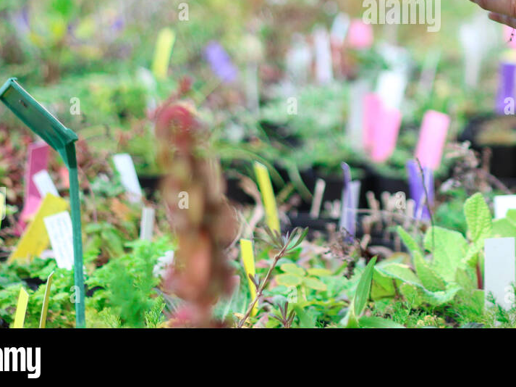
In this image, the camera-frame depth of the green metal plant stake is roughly 93.5 cm.
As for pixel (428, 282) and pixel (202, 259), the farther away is pixel (428, 282).
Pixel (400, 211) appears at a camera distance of 129.1 cm.
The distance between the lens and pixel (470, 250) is 109.8 cm.
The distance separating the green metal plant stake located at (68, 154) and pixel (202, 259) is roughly 35.3 cm.
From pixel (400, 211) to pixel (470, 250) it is 20.5 cm.
